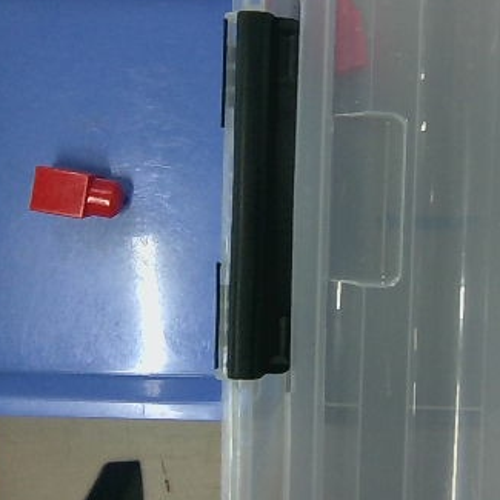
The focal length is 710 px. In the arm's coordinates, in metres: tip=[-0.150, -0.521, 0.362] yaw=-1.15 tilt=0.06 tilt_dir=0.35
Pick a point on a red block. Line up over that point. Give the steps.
Red block: at (68, 193)
Spot straight below the gripper: (325, 267)
Offset right in the image ≈ -0.176 m
Offset up in the image ≈ 0.058 m
Image right, in the arm's axes = (cos(yaw), sin(yaw)) = (cos(-1.15), sin(-1.15)) = (0.408, -0.913)
Image up, in the arm's axes = (-sin(yaw), cos(yaw)) = (0.913, 0.408)
Move = offset right × image right + offset up × image up = -0.176 × (0.408, -0.913) + 0.058 × (0.913, 0.408) = (-0.019, 0.184) m
New position = tip + move = (-0.150, -0.521) + (-0.019, 0.184) = (-0.169, -0.337) m
Distance to move = √((-0.019)² + 0.184²) = 0.185 m
Already lined up (within 0.02 m)? 0.185 ≥ 0.02, so no
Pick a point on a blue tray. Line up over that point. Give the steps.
Blue tray: at (48, 46)
Spot straight below the gripper: (325, 267)
Offset right in the image ≈ -0.198 m
Offset up in the image ≈ 0.163 m
Image right, in the arm's axes = (cos(yaw), sin(yaw)) = (cos(-1.15), sin(-1.15)) = (0.408, -0.913)
Image up, in the arm's axes = (-sin(yaw), cos(yaw)) = (0.913, 0.408)
Move = offset right × image right + offset up × image up = -0.198 × (0.408, -0.913) + 0.163 × (0.913, 0.408) = (0.068, 0.247) m
New position = tip + move = (-0.150, -0.521) + (0.068, 0.247) = (-0.082, -0.274) m
Distance to move = √(0.068² + 0.247²) = 0.256 m
Already lined up (within 0.02 m)? 0.256 ≥ 0.02, so no
